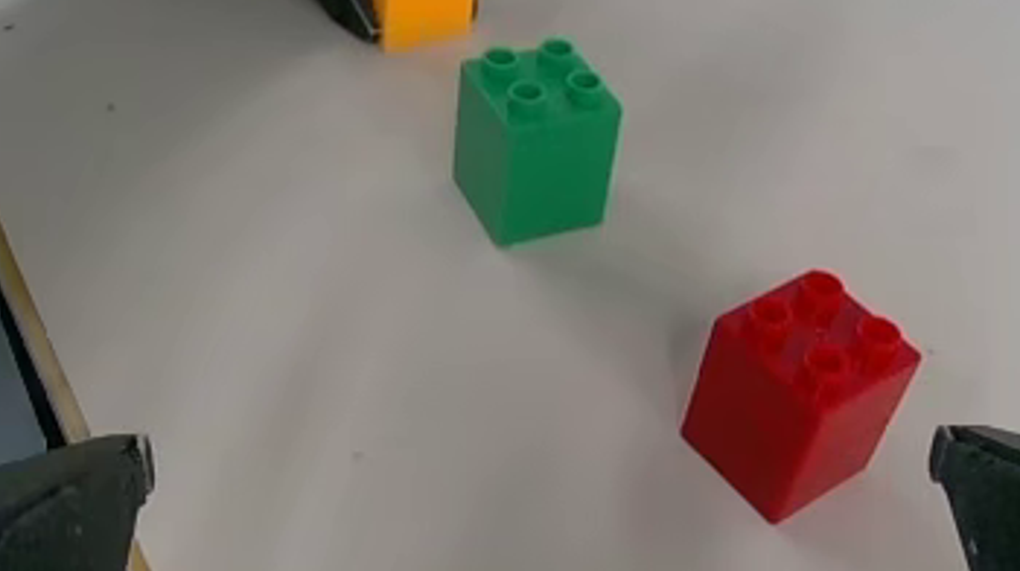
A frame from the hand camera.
### How far should the jaws open to grab the red cube? (in cm)
roughly 4.7 cm

